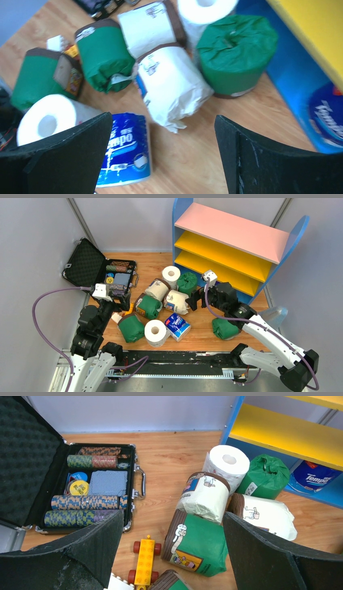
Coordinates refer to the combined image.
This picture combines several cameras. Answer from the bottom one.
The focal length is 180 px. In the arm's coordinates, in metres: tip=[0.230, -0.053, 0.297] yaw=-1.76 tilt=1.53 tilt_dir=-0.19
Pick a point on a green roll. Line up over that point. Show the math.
Green roll: pixel (198, 547)
Where the gripper would land: (163, 572)
Offset right in the picture ≈ 0.063 m
Offset up in the picture ≈ 0.043 m
Picture right, in the arm's axes = (cos(yaw), sin(yaw)) = (cos(-1.76), sin(-1.76)) = (-0.188, -0.982)
Picture up, in the arm's axes = (-sin(yaw), cos(yaw)) = (0.982, -0.188)
Move = offset right × picture right + offset up × picture up = 0.063 × (-0.188, -0.982) + 0.043 × (0.982, -0.188) = (0.030, -0.070) m
New position = tip + move = (0.230, -0.053) + (0.030, -0.070) = (0.260, -0.123) m
Distance to move = √(0.030² + (-0.070)²) = 0.076 m
Lined up to begin with (within 0.02 m)? 0.076 ≥ 0.02, so no
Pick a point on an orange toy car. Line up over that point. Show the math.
Orange toy car: pixel (144, 560)
Where the gripper would land: (163, 572)
Offset right in the picture ≈ -0.041 m
Offset up in the picture ≈ 0.037 m
Picture right, in the arm's axes = (cos(yaw), sin(yaw)) = (cos(-1.76), sin(-1.76)) = (-0.188, -0.982)
Picture up, in the arm's axes = (-sin(yaw), cos(yaw)) = (0.982, -0.188)
Move = offset right × picture right + offset up × picture up = -0.041 × (-0.188, -0.982) + 0.037 × (0.982, -0.188) = (0.044, 0.033) m
New position = tip + move = (0.230, -0.053) + (0.044, 0.033) = (0.274, -0.020) m
Distance to move = √(0.044² + 0.033²) = 0.055 m
Lined up to begin with (within 0.02 m)? 0.055 ≥ 0.02, so no
